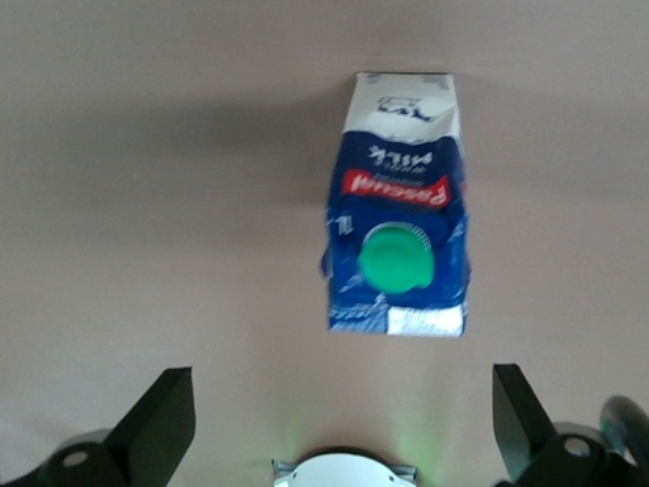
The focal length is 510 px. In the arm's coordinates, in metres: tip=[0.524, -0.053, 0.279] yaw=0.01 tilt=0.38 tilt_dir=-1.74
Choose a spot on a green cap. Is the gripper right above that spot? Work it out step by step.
Green cap: at (395, 257)
Going straight down, the gripper lands at: (364, 225)
Error right in the picture ≈ 0.015 m
Error up in the picture ≈ -0.010 m
Picture right, in the arm's axes = (cos(yaw), sin(yaw)) = (cos(0.01), sin(0.01)) = (1.000, 0.010)
Picture up, in the arm's axes = (-sin(yaw), cos(yaw)) = (-0.010, 1.000)
Move = error right × picture right + error up × picture up = 0.015 × (1.000, 0.010) + (-0.010) × (-0.010, 1.000) = (0.015, -0.010) m
Goal = tip + move = (0.524, -0.053) + (0.015, -0.010) = (0.539, -0.063) m
Length of the move = √(0.015² + (-0.010)²) = 0.018 m
Lined up (within 0.02 m)? 0.018 < 0.02, so yes
